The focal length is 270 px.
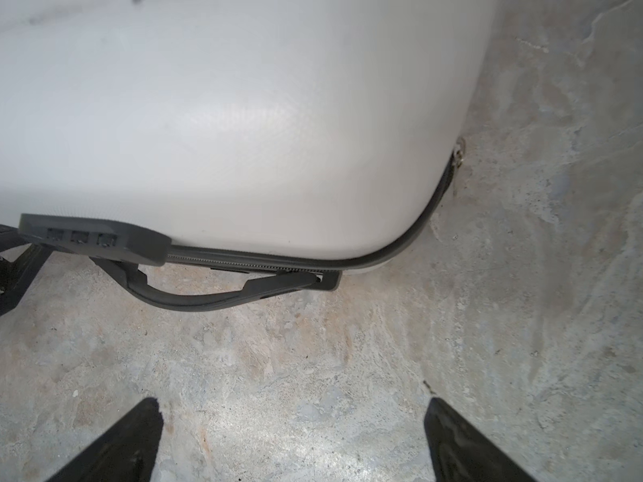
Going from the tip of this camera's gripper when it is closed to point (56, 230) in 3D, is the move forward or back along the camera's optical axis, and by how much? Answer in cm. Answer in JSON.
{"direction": "forward", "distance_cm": 2.1}

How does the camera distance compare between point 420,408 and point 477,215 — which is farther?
point 477,215

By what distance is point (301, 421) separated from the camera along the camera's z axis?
232 mm

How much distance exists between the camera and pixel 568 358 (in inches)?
8.44

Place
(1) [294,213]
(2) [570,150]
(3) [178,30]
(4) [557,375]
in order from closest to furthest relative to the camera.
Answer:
(3) [178,30] → (1) [294,213] → (4) [557,375] → (2) [570,150]

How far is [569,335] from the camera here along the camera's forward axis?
0.22 meters

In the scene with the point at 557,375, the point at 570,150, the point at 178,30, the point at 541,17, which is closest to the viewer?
the point at 178,30

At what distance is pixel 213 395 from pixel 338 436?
0.12m

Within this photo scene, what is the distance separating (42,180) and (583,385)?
33.4 cm

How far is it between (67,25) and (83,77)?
0.49 inches

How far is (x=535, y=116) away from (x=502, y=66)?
52 mm

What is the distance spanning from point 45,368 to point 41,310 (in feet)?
0.24

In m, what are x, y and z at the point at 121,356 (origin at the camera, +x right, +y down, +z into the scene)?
(-0.230, 0.124, 0.277)

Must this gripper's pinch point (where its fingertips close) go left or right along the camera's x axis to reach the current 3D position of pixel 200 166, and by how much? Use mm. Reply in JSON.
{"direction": "left", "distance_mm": 26}

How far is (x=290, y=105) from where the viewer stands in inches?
2.88

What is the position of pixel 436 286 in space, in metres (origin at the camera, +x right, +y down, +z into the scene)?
(0.093, 0.037, 0.238)

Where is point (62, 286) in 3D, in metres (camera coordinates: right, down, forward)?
(-0.343, 0.056, 0.313)

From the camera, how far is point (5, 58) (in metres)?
0.08

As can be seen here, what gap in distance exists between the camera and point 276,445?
23.1 cm

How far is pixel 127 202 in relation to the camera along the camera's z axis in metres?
0.10

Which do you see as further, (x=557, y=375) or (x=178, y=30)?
(x=557, y=375)

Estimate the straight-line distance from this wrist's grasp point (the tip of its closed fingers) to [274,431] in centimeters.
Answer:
18.2

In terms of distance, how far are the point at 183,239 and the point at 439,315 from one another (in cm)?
20.4

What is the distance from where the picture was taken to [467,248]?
241 mm

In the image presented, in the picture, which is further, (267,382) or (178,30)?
(267,382)

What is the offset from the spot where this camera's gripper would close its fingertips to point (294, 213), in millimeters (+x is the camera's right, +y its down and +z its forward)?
(3, -66, 8)

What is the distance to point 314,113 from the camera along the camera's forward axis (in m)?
0.07
